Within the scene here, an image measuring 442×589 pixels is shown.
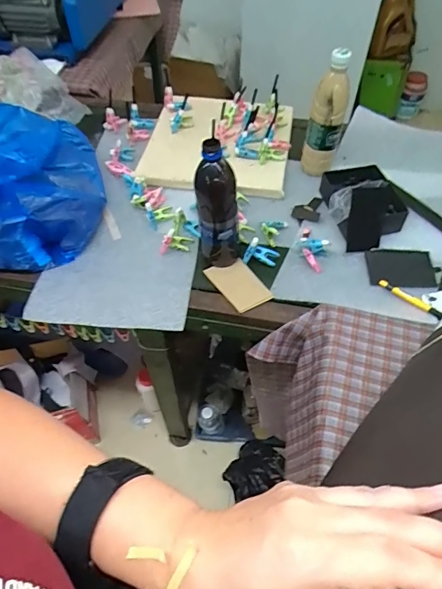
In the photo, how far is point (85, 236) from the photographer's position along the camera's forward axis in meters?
0.721

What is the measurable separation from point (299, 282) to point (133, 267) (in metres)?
0.285

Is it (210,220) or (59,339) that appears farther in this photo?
(59,339)

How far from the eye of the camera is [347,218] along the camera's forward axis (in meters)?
0.726

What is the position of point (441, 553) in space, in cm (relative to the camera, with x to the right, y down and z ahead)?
(9.7, 11.4, 18.7)

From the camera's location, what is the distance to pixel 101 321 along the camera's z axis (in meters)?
0.645

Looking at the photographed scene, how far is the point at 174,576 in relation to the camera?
205 mm

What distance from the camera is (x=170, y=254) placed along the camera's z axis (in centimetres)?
74.4

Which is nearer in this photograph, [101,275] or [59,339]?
[101,275]

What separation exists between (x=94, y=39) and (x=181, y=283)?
920mm

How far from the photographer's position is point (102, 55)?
45.95 inches

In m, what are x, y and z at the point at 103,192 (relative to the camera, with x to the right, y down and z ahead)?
(-0.217, -0.190, 0.784)

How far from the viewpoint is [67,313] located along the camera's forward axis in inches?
25.82

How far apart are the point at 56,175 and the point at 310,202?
0.474 meters

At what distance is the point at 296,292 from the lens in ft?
2.291

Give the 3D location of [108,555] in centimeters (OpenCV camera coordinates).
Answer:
(-5.8, 13.3, 21.6)

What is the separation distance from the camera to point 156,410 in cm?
133.4

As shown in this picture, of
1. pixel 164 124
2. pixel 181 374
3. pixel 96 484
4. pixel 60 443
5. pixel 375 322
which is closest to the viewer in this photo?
pixel 96 484

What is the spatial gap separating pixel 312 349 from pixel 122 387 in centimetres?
86.9

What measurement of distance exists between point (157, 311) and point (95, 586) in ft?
1.484

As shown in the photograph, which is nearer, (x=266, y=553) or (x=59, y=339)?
(x=266, y=553)

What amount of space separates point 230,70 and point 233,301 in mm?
1998

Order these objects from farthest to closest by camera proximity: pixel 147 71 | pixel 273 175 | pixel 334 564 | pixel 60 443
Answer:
pixel 147 71 > pixel 273 175 > pixel 60 443 > pixel 334 564
